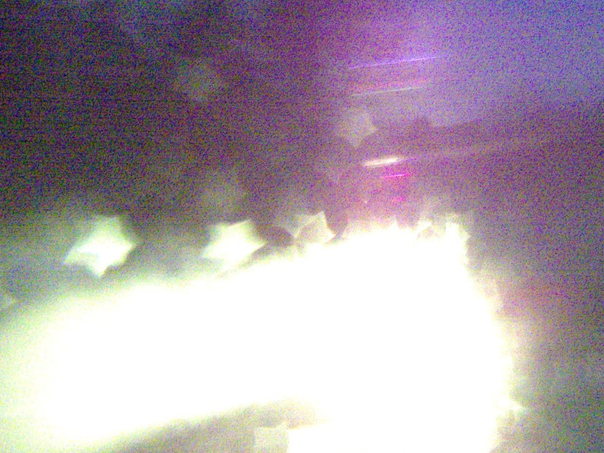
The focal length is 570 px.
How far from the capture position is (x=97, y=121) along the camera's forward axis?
16.2m

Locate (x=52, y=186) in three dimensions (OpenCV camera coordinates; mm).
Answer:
(-6157, -987, 15801)

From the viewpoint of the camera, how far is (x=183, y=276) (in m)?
14.4

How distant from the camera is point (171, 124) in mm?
17830

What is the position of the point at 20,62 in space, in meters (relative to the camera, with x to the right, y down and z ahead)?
(-7.55, -4.33, 17.25)

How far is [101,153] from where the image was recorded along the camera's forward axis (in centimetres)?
1620

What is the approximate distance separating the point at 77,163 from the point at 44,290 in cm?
452

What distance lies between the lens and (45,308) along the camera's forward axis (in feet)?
31.3

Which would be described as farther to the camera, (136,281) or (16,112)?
(16,112)

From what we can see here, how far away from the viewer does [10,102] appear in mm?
16236

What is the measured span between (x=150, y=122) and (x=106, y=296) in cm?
773

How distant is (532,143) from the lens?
54.5 metres

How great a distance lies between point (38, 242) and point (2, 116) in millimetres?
3519

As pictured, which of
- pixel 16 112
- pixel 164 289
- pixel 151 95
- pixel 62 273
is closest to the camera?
pixel 164 289

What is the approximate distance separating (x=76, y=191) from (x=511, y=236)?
13489mm

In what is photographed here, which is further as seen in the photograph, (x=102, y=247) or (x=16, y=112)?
(x=16, y=112)

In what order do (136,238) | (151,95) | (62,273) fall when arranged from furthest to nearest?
(151,95) > (136,238) > (62,273)

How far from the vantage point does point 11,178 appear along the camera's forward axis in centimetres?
1430

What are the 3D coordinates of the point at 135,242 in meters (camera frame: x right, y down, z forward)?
(-4.01, 0.36, 15.17)

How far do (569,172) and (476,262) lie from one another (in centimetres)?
5140

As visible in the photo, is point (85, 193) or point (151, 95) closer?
point (85, 193)

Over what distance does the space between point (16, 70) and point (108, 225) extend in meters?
5.87

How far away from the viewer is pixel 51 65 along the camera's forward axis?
17773 millimetres
